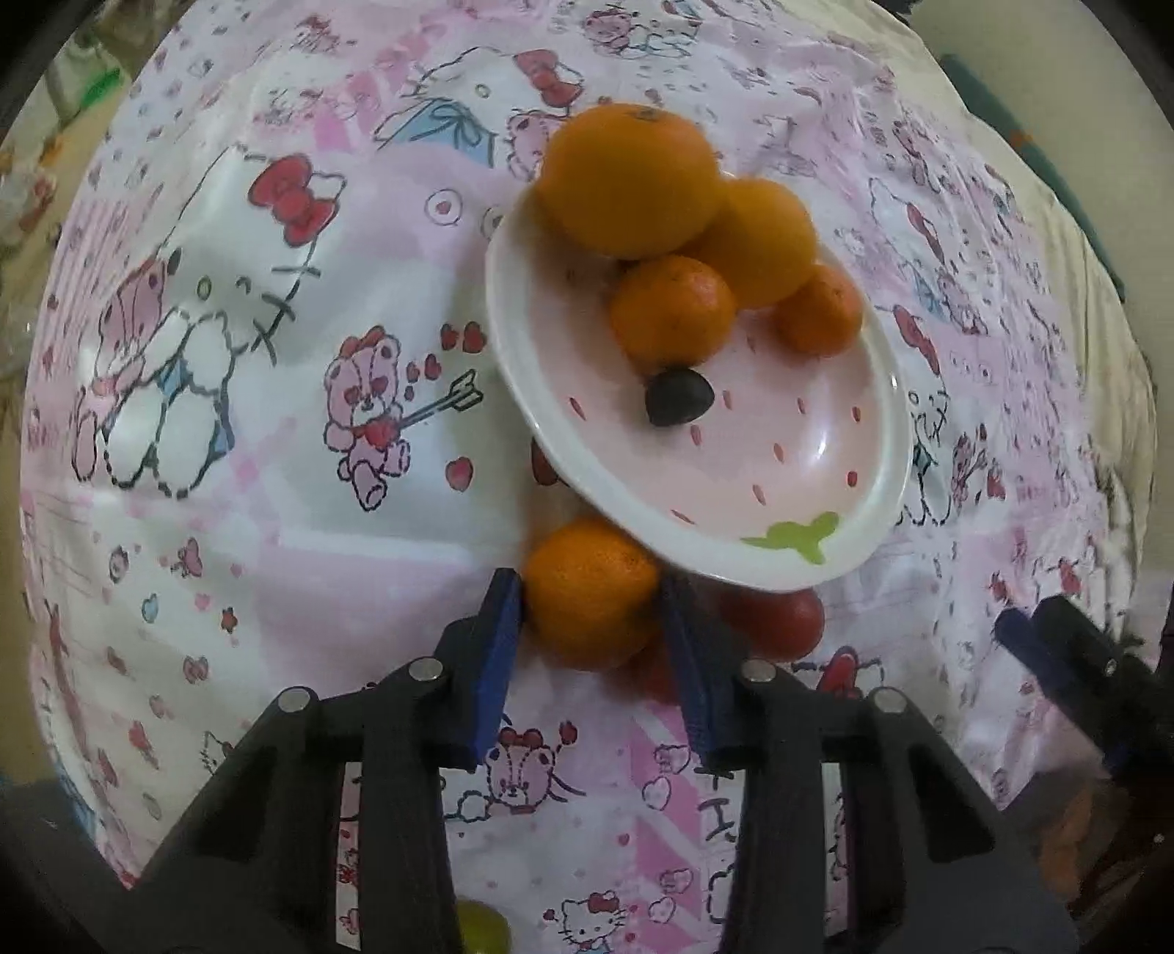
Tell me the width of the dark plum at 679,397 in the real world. About 24 mm
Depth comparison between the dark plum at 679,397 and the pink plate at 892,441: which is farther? The pink plate
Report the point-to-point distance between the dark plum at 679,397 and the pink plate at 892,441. About 115 mm
